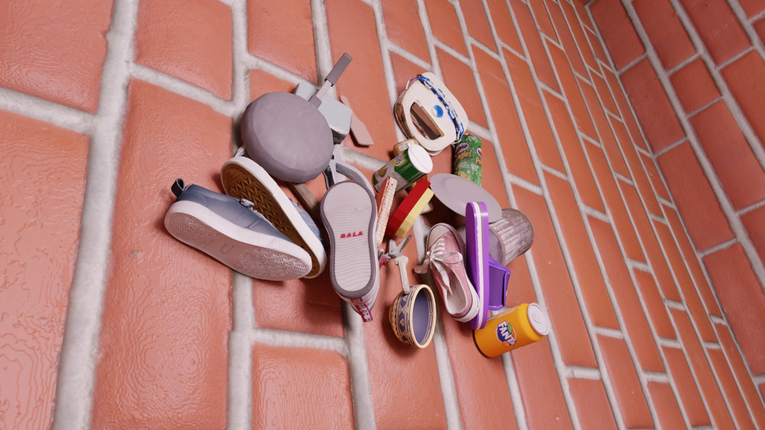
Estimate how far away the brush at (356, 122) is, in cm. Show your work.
Edges: (340, 95), (367, 146)
Real span parallel to the image plane ≈ 12.7 cm
Span in pixels = √((367 - 340)² + (146 - 95)²) = 58 px
Focal length ≈ 550 px
Distance from the camera = focal length × real span / span in pixels = 550 × 12.7 / 58 = 120.4 cm
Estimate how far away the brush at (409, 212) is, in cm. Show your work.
Edges: (429, 182), (388, 239)
Real span parallel to the image plane ≈ 14.3 cm
Span in pixels = √((429 - 388)² + (239 - 182)²) = 70 px
Distance from the camera = focal length × real span / span in pixels = 550 × 14.3 / 70 = 112.4 cm
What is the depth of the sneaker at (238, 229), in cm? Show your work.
Edges: (171, 190), (312, 266)
Real span parallel to the image plane ≈ 24.3 cm
Span in pixels = √((312 - 171)² + (266 - 190)²) = 160 px
Distance from the camera = focal length × real span / span in pixels = 550 × 24.3 / 160 = 83.5 cm
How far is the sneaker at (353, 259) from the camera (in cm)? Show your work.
Edges: (357, 182), (363, 320)
Real span parallel to the image plane ≈ 23.9 cm
Span in pixels = √((363 - 357)² + (320 - 182)²) = 138 px
Distance from the camera = focal length × real span / span in pixels = 550 × 23.9 / 138 = 95.3 cm
